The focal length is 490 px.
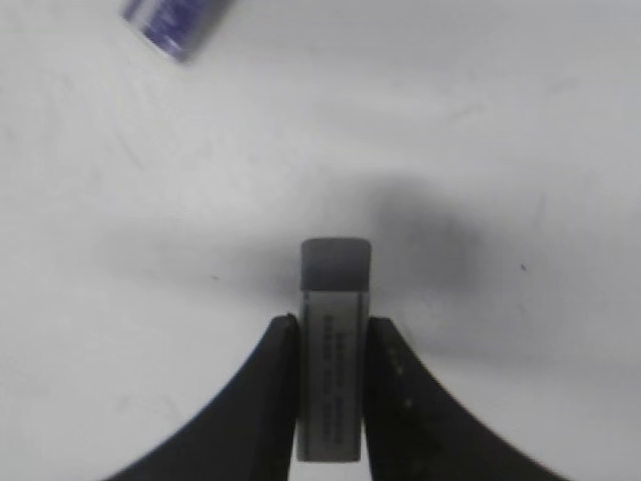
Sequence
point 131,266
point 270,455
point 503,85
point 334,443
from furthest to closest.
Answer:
point 131,266
point 503,85
point 334,443
point 270,455

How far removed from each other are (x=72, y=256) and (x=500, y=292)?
0.498 feet

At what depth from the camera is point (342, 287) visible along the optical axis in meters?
0.11

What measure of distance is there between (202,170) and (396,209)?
6.7 centimetres

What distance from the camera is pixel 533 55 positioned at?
15.3 centimetres

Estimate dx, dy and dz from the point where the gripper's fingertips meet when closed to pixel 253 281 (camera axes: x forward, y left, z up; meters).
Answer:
(0.055, 0.027, 0.014)

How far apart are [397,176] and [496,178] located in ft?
0.10

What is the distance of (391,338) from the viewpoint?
4.14 inches

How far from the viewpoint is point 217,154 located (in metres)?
0.17

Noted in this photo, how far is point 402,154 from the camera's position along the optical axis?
163 millimetres

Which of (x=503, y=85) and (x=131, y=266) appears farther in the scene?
(x=131, y=266)

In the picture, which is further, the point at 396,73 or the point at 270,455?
the point at 396,73

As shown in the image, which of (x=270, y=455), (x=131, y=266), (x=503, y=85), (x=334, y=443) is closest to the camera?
(x=270, y=455)

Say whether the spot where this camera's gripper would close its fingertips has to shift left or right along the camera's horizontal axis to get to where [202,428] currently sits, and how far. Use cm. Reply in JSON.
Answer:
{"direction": "left", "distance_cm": 2.0}

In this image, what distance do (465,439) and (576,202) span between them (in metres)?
0.12

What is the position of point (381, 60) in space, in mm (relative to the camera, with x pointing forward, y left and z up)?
(157, -19, 51)

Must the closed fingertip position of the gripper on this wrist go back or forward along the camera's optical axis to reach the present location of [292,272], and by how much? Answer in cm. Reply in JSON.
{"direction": "forward", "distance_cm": 5.4}

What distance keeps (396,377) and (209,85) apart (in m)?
0.12

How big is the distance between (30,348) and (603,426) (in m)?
0.21

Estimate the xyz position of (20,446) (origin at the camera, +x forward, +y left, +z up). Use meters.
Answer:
(0.197, 0.119, -0.089)

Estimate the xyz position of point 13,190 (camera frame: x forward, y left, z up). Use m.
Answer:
(0.177, 0.109, 0.011)

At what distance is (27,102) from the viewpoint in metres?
0.17

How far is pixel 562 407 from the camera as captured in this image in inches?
6.87

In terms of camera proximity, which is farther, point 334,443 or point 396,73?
point 396,73

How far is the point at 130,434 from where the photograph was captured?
0.19m

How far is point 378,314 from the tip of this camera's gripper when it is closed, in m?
0.06

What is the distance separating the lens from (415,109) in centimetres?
15.9
